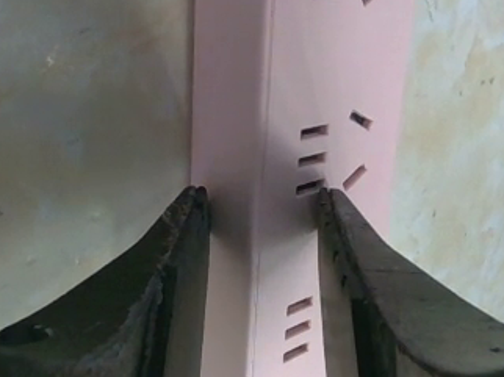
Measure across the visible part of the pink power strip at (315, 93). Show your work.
Physical size: about 4.7 cm
Edges: (194, 90), (402, 96)
Size in pixels = sqrt((402 - 194)^2 + (96 - 90)^2) = 208 px
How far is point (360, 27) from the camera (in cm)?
14.1
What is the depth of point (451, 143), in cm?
23.0
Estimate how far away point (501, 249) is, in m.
0.276
